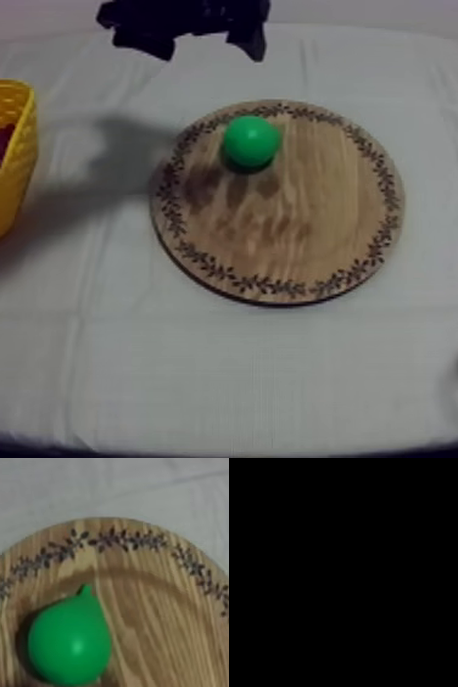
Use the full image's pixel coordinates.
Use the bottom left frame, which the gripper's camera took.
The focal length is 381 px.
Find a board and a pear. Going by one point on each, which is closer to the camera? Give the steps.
Board: pixel (162, 674), depth ≈ 36.2 cm
Pear: pixel (67, 640), depth ≈ 30.6 cm
Comparison: 30.6 < 36.2
Answer: pear
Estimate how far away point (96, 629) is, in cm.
31.4
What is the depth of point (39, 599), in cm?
34.8
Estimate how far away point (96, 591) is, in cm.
36.2
